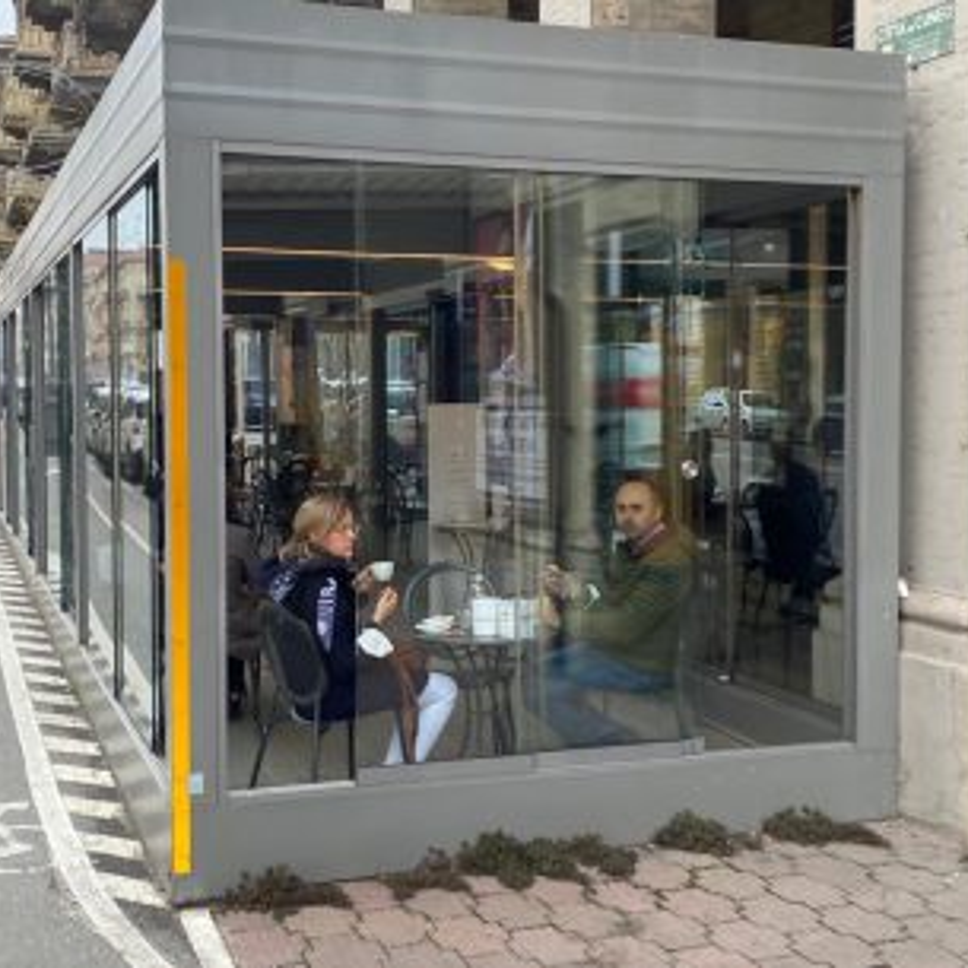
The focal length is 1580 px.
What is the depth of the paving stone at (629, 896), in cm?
539.5
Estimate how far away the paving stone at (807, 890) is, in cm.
546.3
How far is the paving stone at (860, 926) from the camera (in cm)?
513.3
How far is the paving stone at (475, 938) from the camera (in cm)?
500.4
